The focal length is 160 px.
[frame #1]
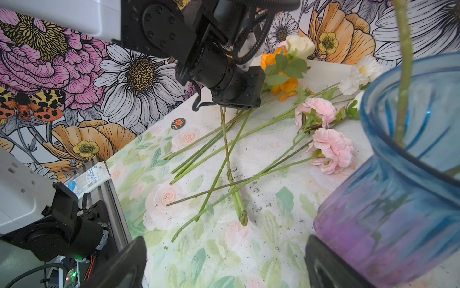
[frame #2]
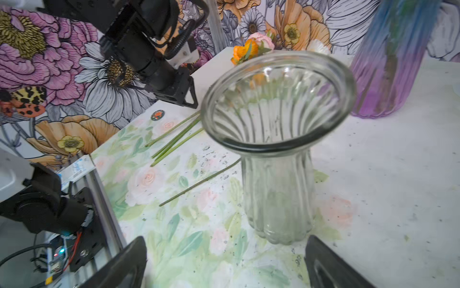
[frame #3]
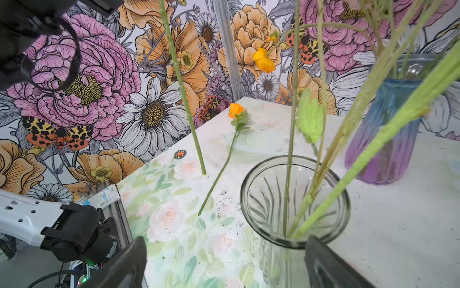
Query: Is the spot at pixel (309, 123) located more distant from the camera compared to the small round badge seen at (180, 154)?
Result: no
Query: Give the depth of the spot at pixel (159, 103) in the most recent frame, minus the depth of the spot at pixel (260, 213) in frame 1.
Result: 379 mm
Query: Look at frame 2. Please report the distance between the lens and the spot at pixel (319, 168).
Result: 291 mm
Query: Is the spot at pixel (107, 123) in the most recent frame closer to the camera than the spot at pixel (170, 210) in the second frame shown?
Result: no
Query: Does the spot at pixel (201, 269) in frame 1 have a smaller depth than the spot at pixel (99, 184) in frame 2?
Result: yes
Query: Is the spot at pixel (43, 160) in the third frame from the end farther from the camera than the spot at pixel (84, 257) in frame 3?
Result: yes
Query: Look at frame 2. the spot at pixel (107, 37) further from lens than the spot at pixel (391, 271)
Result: yes
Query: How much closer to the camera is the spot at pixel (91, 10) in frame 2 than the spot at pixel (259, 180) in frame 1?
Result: 119 mm
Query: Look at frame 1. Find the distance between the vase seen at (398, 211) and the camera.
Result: 106 mm
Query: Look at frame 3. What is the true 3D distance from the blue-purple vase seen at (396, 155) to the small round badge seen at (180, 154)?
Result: 608 mm
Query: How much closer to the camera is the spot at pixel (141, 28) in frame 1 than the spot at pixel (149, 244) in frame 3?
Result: 227 mm
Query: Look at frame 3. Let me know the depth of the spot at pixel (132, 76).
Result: 579 mm
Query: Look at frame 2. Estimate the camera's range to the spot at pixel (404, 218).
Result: 217 mm
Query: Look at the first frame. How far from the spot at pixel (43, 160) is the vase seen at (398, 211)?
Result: 746 mm
